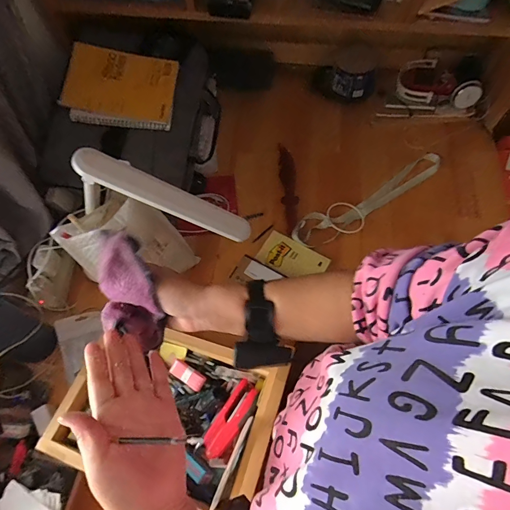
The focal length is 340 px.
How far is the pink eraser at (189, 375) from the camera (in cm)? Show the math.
Endpoints: (171, 364), (203, 386)
Physical span: about 6.8 cm
Apparent span = sqrt((203 - 171)^2 + (386 - 364)^2) = 39 px
Depth = focal length * physical span / apparent span = 340 * 6.8 / 39 = 59.3 cm
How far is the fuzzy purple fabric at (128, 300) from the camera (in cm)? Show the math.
Endpoints: (104, 238), (146, 354)
Physical span: about 15.5 cm
Apparent span = sqrt((146 - 104)^2 + (354 - 238)^2) = 123 px
Depth = focal length * physical span / apparent span = 340 * 15.5 / 123 = 42.8 cm
